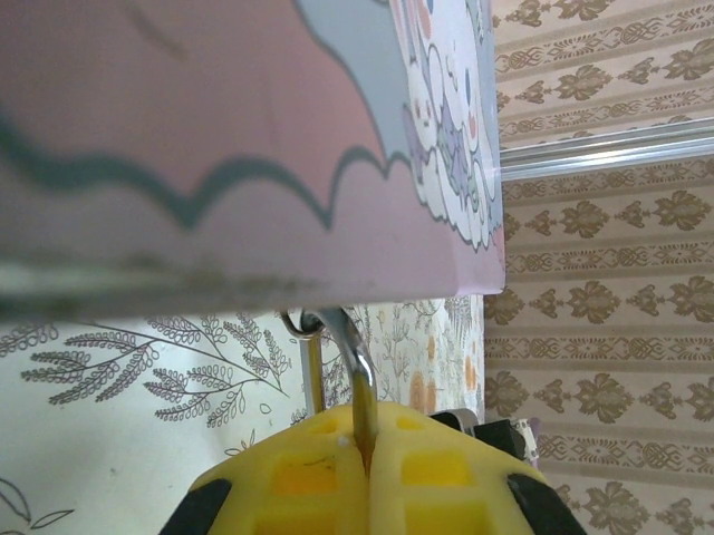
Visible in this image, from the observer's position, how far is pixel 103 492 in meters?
0.089

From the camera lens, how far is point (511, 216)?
758 mm

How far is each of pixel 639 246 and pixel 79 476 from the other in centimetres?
75.4

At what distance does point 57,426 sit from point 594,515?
2.190 ft

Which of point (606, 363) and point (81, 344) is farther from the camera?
point (606, 363)

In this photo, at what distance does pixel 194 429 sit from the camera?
113 mm

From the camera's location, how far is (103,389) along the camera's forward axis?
0.298 ft

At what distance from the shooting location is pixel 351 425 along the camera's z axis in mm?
81

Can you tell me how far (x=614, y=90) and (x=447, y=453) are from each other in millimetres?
715

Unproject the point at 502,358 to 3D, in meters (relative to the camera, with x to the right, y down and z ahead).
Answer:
(0.221, 0.141, 0.676)

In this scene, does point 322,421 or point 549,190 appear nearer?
point 322,421

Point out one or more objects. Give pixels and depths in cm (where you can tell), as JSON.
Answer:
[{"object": "box", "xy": [223, 134]}, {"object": "wallpaper", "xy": [602, 279], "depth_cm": 66.3}]

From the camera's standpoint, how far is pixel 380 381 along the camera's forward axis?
24.2 centimetres

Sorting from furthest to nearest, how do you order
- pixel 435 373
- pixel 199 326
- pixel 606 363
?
pixel 606 363, pixel 435 373, pixel 199 326

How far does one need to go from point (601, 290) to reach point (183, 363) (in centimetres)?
68.5

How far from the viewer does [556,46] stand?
562 mm

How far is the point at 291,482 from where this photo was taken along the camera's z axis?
68 mm

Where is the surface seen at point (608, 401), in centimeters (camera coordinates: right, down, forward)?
(34.6, 18.7, 60.1)
